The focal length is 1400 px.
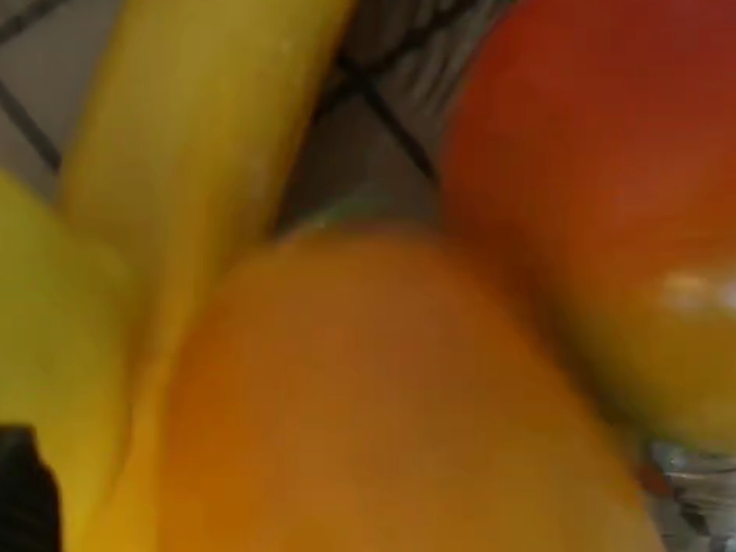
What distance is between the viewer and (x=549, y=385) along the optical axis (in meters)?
0.167

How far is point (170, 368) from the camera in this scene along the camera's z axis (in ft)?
0.571

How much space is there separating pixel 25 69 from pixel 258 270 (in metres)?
0.076

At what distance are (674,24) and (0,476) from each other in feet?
0.333

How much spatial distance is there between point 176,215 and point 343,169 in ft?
0.207

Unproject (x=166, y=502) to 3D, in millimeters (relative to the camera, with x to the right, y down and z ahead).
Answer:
(-23, 26, 167)

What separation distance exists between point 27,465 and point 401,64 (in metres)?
0.144

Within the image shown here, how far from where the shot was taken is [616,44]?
0.566ft

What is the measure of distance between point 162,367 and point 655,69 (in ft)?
0.232

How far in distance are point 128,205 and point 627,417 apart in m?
0.070

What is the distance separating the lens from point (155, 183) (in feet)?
0.599

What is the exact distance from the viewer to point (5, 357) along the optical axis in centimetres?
15.1

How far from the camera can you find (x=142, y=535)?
0.168 m

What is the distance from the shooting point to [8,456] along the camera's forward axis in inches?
4.38

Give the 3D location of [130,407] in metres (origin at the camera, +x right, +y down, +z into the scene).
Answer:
(-0.028, 0.015, 0.170)

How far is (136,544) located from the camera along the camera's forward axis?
16.8 centimetres

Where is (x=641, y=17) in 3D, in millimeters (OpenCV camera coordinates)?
(34, -32, 173)

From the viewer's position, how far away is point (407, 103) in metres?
0.243
